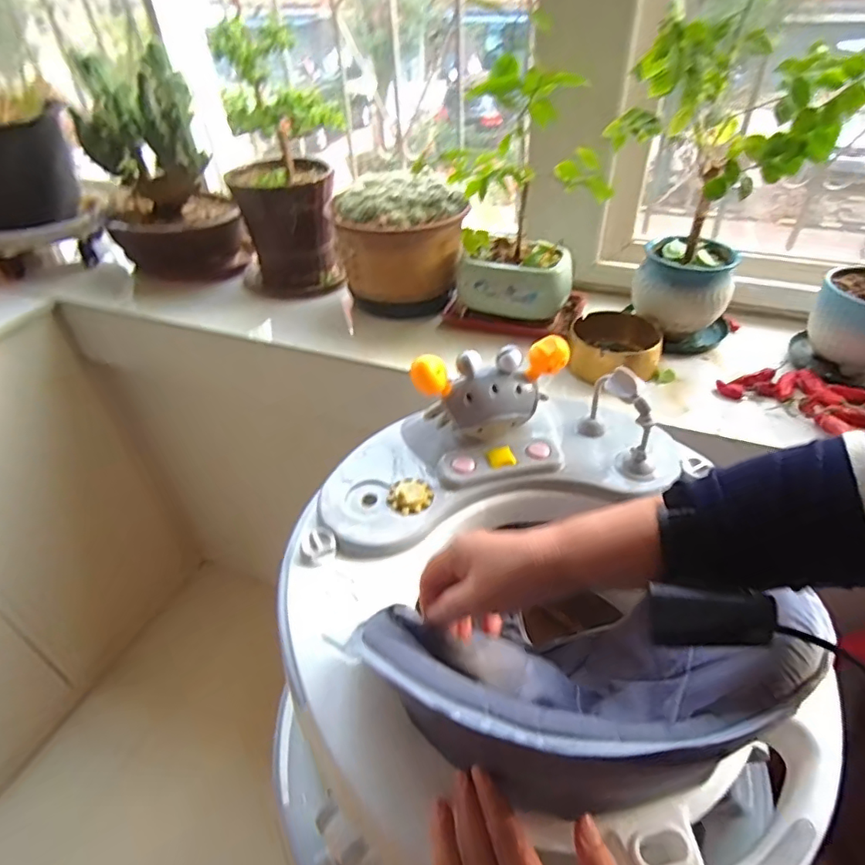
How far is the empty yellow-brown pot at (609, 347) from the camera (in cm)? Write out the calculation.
Edge pixels: (569, 346), (662, 346)
True span ≈ 14.6 cm
Span in the image = 662 - 569 = 93 px
Focal length ≈ 550 px
Distance from the camera = focal length · true span / span in the image = 550 · 14.6 / 93 = 86.3 cm
